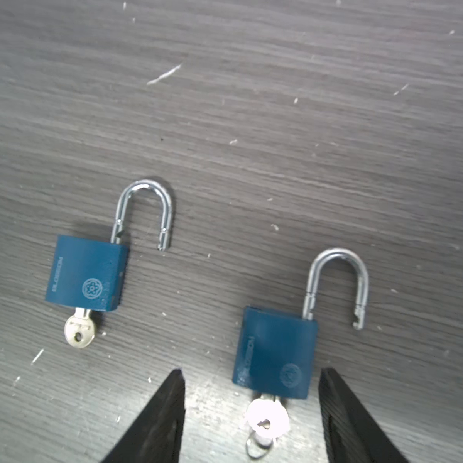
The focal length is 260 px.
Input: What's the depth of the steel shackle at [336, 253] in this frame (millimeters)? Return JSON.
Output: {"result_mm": 138}
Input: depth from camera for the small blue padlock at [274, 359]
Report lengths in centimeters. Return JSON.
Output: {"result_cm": 12.4}
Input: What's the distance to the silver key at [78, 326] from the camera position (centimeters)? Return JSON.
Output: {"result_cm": 14.4}
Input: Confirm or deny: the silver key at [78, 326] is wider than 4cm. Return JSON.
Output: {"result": false}
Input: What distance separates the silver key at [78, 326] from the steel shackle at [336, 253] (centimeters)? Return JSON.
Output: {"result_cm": 14.6}
